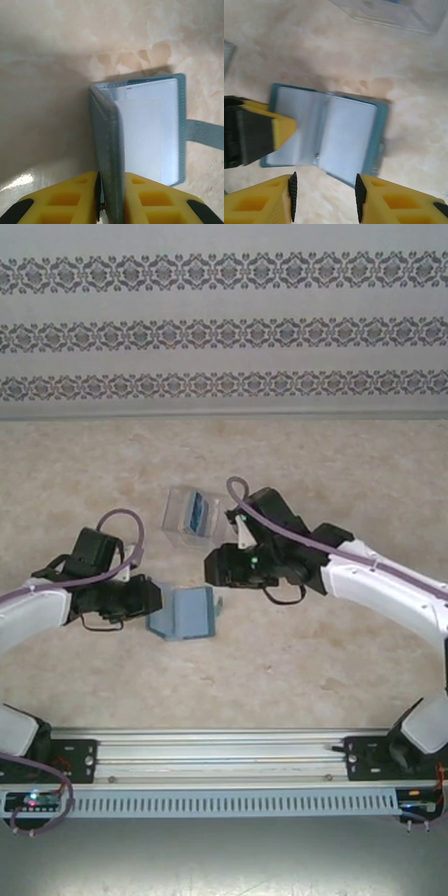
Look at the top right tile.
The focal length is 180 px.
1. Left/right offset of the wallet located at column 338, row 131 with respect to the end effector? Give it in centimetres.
Right: 1.6 centimetres.
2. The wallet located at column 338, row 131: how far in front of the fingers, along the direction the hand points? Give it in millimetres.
About 123 millimetres.
